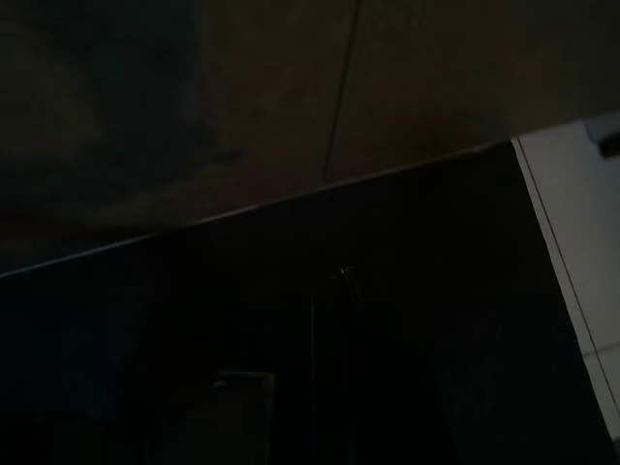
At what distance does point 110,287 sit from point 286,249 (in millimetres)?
284

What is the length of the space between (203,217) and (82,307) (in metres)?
0.243

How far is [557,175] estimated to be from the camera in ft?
2.282

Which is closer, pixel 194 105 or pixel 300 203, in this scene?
pixel 194 105

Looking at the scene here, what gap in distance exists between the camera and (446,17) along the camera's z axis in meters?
0.251

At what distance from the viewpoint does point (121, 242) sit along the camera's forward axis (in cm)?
60.1

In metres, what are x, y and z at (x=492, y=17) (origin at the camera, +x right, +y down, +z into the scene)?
(0.124, -0.143, 0.265)

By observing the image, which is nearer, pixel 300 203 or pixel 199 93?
pixel 199 93

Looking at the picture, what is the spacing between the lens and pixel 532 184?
68.4cm

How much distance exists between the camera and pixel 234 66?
0.763ft

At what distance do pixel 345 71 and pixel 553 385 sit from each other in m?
0.630

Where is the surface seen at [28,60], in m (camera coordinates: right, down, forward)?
(-0.133, -0.078, 0.183)

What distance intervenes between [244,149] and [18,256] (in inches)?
14.86

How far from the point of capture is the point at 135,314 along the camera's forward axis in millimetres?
611

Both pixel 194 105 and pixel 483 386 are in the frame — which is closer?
pixel 194 105

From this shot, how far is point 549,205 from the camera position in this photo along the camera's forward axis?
0.686m

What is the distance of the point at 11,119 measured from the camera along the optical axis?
0.221m

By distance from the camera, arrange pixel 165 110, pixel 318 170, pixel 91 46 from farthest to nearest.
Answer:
pixel 318 170
pixel 165 110
pixel 91 46

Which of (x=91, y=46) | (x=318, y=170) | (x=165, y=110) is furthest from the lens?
(x=318, y=170)

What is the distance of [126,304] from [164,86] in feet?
1.575

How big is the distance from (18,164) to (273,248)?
1.316ft

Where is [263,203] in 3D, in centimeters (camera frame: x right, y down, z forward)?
(-7.5, -3.6, 60.6)

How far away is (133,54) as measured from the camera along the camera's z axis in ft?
0.643
